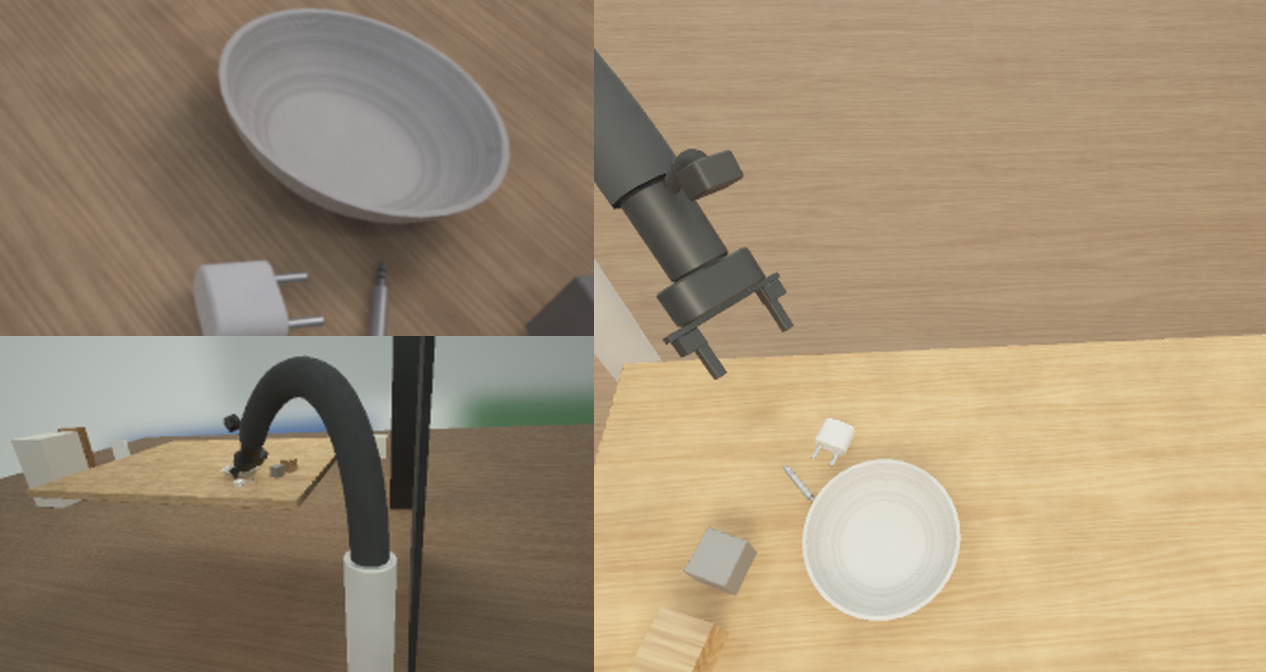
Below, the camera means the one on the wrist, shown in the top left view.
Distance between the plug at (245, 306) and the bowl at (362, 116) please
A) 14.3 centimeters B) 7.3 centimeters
A) 14.3 centimeters
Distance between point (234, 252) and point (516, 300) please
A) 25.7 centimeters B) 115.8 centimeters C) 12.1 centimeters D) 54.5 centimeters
C) 12.1 centimeters
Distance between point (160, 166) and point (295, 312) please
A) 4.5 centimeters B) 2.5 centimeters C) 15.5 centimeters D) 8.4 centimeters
D) 8.4 centimeters
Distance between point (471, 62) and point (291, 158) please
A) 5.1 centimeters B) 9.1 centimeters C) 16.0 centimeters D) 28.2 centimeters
C) 16.0 centimeters
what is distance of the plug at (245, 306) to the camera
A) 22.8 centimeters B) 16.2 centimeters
A) 22.8 centimeters
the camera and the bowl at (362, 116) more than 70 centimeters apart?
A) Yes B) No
B) No
